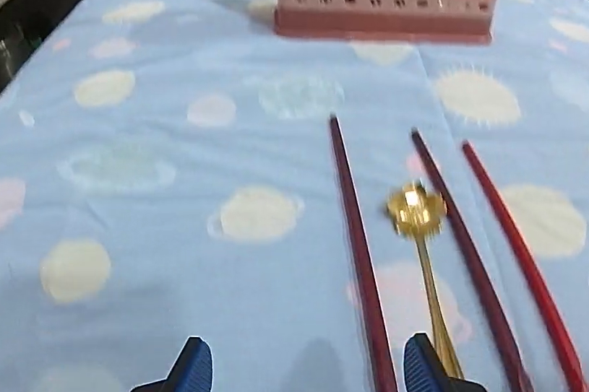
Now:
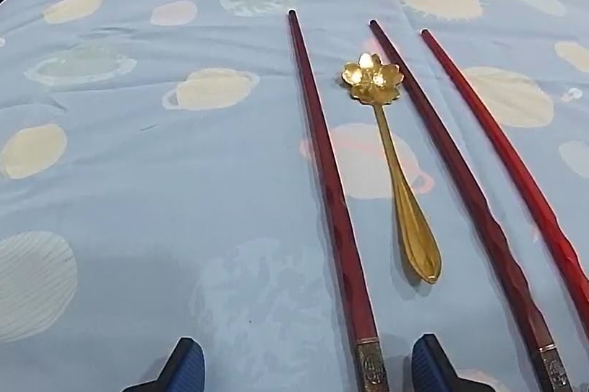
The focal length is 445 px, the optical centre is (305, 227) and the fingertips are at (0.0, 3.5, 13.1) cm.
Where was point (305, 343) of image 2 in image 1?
out of view
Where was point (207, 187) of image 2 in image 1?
[259, 335]
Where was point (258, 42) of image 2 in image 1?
[301, 156]
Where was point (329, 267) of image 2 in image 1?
out of view
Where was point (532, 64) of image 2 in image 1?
[568, 177]
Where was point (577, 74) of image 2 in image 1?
out of view
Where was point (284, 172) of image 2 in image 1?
[332, 322]
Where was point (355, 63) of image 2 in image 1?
[401, 195]
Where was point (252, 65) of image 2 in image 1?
[296, 185]
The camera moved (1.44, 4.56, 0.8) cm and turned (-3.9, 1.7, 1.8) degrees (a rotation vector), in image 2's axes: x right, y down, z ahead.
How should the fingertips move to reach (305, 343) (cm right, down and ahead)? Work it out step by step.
In image 1: out of view, so can't triangulate
Estimated depth ≈ 12.8 cm
Right of the camera = (x − centre x) × depth / focal length = (305 − 305) × 12.8 / 445 = 0.0 cm
Down from the camera = (y − centre y) × depth / focal length = (343 − 227) × 12.8 / 445 = 3.3 cm
From the fingertips = (right, down, depth) − fingertips = (0.0, 3.3, 12.8) − (0.0, 3.5, 13.1) = (0.0, -0.2, -0.3) cm
Would closing now pinch that exact spot? yes
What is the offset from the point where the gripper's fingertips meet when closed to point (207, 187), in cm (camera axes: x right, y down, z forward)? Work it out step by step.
In image 1: (259, 335)
Lens distortion: small
Corrected for the turn = (259, 335) rotated by (3.9, -1.7, -1.8) degrees = (249, 305)
Shift in y = 305 − 187 = 118 px
Pixels from centre = 305 − 227 = 78 px
Depth = (focal length × move down − pixels from centre × move ahead) / shift = (445 × 4.56 − 78 × 0.8) / 118 = (2029.2 − 62.4) / 118 = 1966.8 / 118 = 16.7 cm
Right of the camera = (x − centre x) × depth / focal length = (207 − 305) × 16.7 / 445 = -3.7 cm
Down from the camera = (y − centre y) × depth / focal length = (187 − 227) × 16.7 / 445 = -1.5 cm
From the fingertips = (right, down, depth) − fingertips = (-3.7, -1.5, 16.7) − (0.0, 3.5, 13.1) = (-3.7, -5.0, 3.6) cm
Would closing now pinch that exact spot? no
